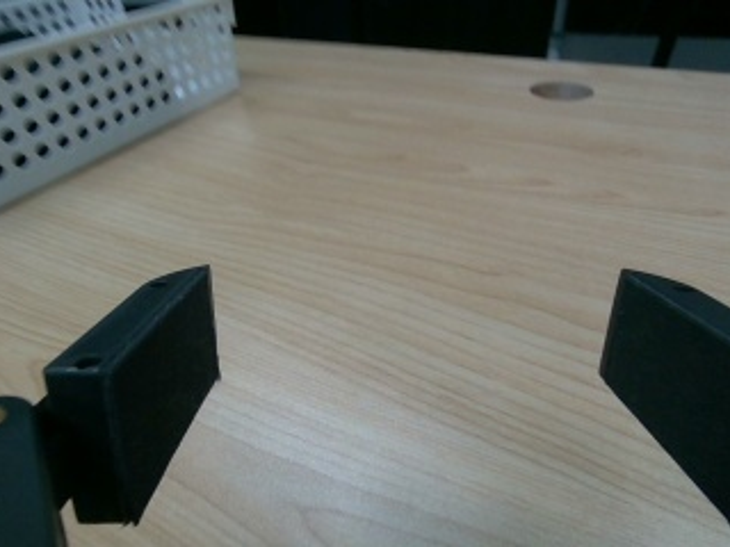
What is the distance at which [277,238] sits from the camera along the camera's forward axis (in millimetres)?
256

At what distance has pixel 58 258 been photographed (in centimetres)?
25.2

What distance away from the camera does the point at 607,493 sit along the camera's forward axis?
0.460ft

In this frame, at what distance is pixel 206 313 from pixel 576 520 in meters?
0.11

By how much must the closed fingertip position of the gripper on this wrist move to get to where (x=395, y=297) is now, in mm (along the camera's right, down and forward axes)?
(6, 4, 100)

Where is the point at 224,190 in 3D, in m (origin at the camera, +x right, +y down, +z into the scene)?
(-0.085, -0.051, 0.300)

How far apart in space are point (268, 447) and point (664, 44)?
828 millimetres

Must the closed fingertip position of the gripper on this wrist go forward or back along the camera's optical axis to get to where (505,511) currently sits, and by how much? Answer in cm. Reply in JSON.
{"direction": "forward", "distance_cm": 2.6}

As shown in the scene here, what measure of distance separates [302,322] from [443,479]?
0.09m

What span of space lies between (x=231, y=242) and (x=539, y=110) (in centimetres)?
25.6

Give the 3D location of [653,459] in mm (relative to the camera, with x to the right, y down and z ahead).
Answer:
(86, 56, 148)

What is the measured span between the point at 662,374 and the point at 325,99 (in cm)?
38.6

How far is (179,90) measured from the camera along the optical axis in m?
0.39

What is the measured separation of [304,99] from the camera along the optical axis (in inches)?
16.75

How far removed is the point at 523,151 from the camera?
31.9 centimetres

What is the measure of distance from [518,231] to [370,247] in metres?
0.07

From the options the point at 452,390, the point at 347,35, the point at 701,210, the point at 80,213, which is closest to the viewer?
the point at 452,390

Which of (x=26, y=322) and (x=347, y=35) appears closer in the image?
(x=26, y=322)

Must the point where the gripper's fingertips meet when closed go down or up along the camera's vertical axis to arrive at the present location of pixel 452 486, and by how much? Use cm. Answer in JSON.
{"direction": "down", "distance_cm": 5.6}

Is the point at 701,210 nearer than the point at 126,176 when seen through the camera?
Yes

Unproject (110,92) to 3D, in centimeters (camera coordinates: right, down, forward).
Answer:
(-18.0, -12.9, 34.7)

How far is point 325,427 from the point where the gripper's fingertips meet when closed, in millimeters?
71

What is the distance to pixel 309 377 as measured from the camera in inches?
7.12

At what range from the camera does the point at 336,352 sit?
19.0 centimetres

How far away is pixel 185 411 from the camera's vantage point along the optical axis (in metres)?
0.08

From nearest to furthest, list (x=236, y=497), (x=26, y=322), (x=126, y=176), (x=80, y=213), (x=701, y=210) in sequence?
(x=236, y=497), (x=26, y=322), (x=701, y=210), (x=80, y=213), (x=126, y=176)

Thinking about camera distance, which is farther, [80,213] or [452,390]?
[80,213]
